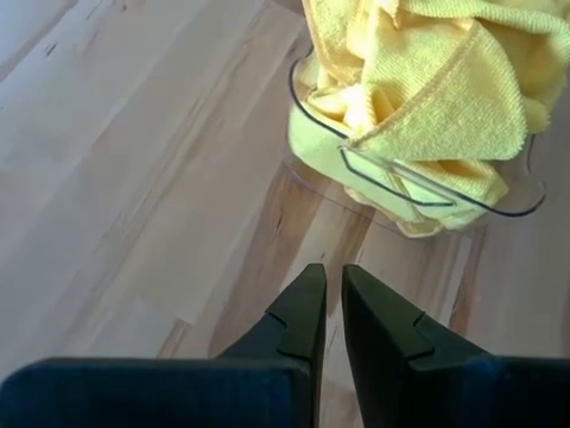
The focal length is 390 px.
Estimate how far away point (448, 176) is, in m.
0.215
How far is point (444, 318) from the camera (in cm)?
30.5
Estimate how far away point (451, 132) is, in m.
0.195
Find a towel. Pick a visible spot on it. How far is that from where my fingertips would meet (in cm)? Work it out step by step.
Where the fingertips would meet: pixel (337, 285), depth ≈ 11.0 cm
Towel: pixel (445, 106), depth ≈ 18.9 cm
Forward = object depth − fingertip depth = 18.9 − 11.0 = 7.9 cm
Right of the fingertips ≈ 6.1 cm
Down from the fingertips ≈ -7.4 cm
Straight-line distance = √(forward² + right² + down²) = √(7.9² + 6.1² + (-7.4)²) = 12.4 cm
